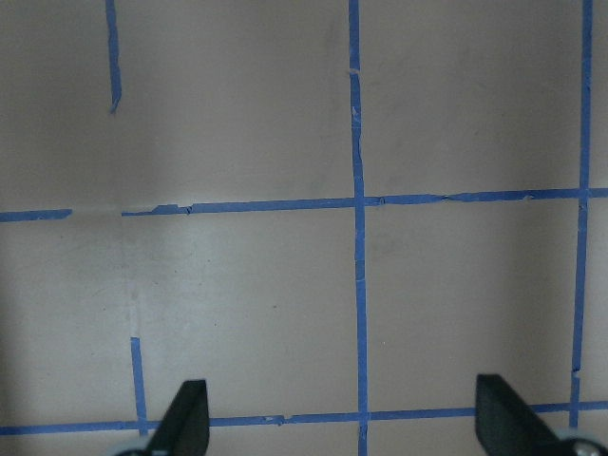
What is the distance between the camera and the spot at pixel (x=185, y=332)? I'd estimate 0.475 m.
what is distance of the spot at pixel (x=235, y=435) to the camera About 0.491 m from the camera.
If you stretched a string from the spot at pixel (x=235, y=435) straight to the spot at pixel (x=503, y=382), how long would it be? About 0.421 m, straight-line.
